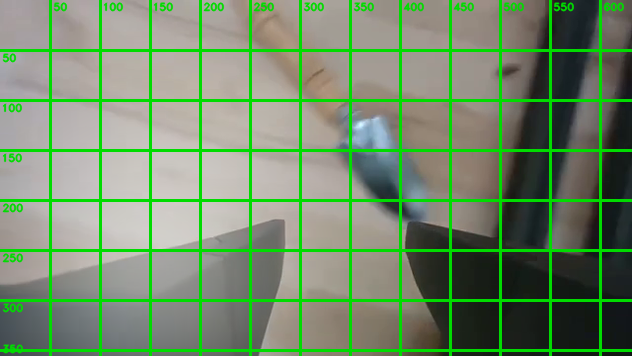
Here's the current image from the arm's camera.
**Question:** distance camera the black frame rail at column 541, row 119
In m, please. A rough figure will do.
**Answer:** 0.20 m

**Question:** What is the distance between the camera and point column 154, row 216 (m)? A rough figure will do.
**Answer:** 0.20 m

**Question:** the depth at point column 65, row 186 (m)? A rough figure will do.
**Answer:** 0.20 m

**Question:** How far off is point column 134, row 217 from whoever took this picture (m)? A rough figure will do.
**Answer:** 0.20 m

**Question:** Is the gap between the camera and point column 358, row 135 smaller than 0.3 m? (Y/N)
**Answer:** Y

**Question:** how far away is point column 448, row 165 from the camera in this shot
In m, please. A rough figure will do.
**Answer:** 0.20 m

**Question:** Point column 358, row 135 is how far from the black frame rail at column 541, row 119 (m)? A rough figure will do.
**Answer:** 0.11 m

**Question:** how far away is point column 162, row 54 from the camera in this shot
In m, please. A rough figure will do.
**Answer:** 0.21 m

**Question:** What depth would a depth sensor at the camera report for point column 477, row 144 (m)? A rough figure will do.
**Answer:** 0.20 m

